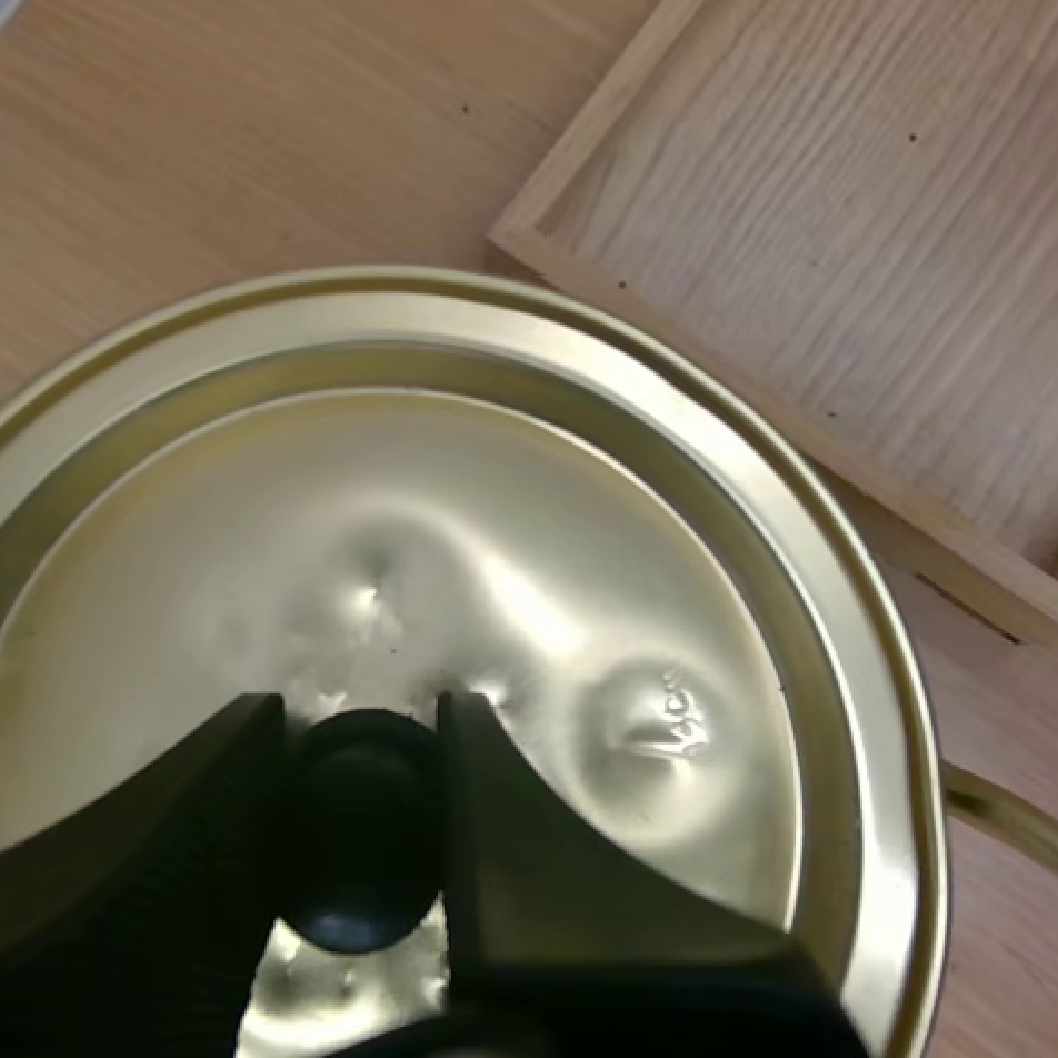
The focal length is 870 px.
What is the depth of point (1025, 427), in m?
0.206
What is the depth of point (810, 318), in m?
0.210
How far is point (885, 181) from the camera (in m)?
0.213
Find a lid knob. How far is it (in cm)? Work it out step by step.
Pixel: (363, 856)
Opposite edges: (361, 710), (361, 954)
Size in pixels = 954 - 710 = 244 px
Real size: about 3.2 cm
Depth = focal length * real size / size in pixels = 870 * 3.2 / 244 = 11.4 cm
